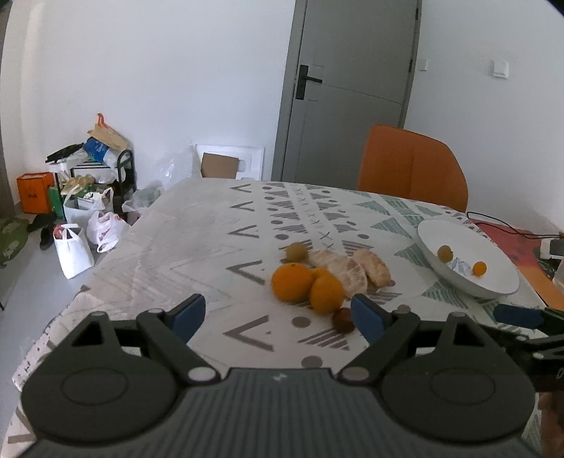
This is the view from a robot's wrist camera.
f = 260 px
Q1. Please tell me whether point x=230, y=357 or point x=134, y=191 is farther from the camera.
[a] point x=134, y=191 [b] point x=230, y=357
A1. a

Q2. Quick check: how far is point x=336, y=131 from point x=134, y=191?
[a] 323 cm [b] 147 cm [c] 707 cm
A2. b

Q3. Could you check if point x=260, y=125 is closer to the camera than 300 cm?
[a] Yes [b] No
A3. a

